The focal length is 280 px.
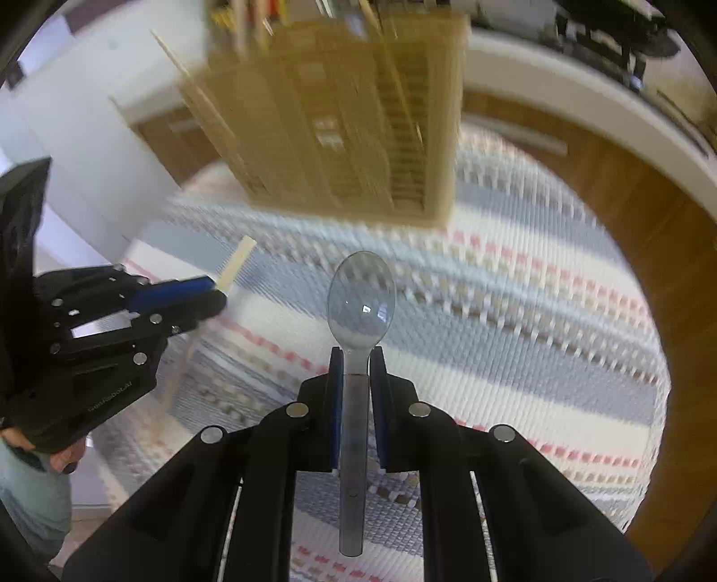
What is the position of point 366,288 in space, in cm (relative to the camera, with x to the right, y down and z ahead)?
(0.4, -0.2, 12.6)

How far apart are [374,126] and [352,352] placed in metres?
0.114

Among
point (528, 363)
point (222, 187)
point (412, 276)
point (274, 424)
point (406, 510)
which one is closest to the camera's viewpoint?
point (274, 424)

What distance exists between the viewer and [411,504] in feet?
0.400

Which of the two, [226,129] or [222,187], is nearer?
[226,129]

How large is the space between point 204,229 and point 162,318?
0.154 metres

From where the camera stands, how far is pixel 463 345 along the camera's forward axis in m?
0.157

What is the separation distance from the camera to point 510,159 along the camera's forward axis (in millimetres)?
211

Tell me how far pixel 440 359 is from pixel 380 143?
13.0cm

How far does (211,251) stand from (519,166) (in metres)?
0.295

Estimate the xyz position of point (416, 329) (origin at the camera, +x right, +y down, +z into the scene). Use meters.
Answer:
(0.037, 0.024, 0.166)

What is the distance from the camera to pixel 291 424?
71 mm

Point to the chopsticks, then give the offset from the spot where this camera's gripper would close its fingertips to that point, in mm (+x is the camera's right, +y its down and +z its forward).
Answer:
(237, 262), offset (-75, -55, 30)

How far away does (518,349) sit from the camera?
0.149m

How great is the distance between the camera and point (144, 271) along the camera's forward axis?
0.767 ft

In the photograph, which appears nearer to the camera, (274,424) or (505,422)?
(274,424)

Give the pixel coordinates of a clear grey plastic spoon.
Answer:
(360, 295)

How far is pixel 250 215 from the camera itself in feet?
0.765

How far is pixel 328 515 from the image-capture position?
125mm
